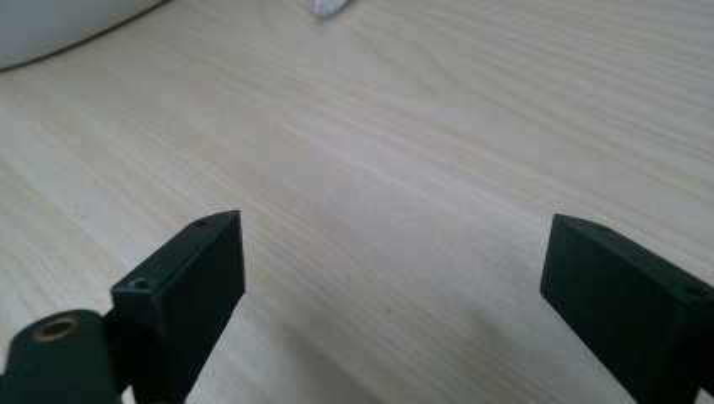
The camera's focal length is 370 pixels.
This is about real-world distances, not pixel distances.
The direct distance between the spot at [361, 308] and the spot at [538, 116] works out to 11.2 cm.
From where the picture was taken, the spot at [682, 344] is about 5.9 cm away.
The distance between the lens and the spot at [558, 256] is 8.5 cm.
The photo places the spot at [538, 116] at a depth of 15.8 cm.
The segment joining the spot at [558, 256] and the spot at [682, 344] has a length of 2.9 cm.
